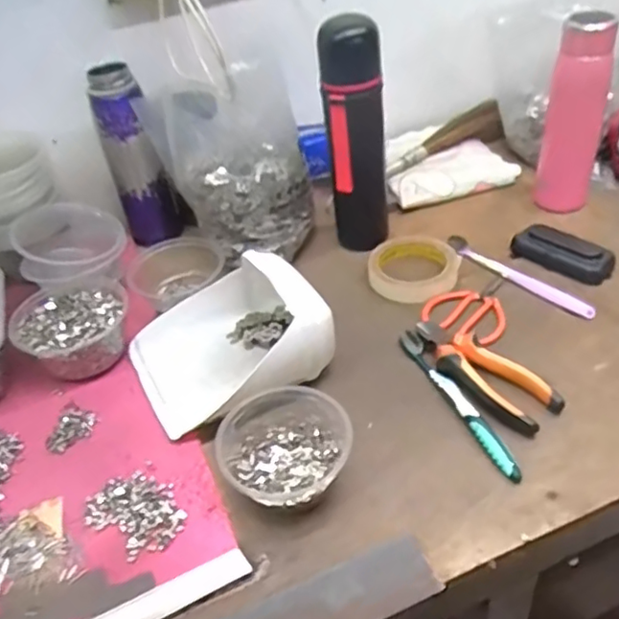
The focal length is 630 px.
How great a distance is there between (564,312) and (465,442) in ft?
0.647

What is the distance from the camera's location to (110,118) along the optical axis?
0.727 metres

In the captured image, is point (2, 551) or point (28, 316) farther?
point (28, 316)

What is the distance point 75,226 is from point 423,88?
600 mm

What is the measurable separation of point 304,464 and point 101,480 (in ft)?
0.564

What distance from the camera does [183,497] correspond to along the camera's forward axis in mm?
511

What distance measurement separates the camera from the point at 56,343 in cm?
59.1

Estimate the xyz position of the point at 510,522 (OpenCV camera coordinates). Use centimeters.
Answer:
(15.3, 16.2, 47.7)

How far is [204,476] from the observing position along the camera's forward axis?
0.524 m

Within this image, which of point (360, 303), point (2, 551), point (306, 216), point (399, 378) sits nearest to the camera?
point (2, 551)

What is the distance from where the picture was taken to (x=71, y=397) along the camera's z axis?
61.1 centimetres

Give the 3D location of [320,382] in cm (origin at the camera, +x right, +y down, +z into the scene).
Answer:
(1.0, 6.9, 59.3)

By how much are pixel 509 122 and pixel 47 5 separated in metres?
0.578

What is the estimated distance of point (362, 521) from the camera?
19.28 inches

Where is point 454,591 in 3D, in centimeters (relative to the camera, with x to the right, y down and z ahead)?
(10.6, 20.6, 45.8)

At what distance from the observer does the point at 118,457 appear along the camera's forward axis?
541 mm

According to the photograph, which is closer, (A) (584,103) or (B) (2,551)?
(B) (2,551)

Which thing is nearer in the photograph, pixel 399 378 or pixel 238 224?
pixel 399 378

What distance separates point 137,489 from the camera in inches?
20.29

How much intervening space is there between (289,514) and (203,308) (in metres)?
0.241

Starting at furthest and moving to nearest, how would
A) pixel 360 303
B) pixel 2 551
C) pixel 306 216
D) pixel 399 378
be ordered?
1. pixel 306 216
2. pixel 360 303
3. pixel 399 378
4. pixel 2 551

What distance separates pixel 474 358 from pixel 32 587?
0.409 meters

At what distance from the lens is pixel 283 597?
1.474 feet
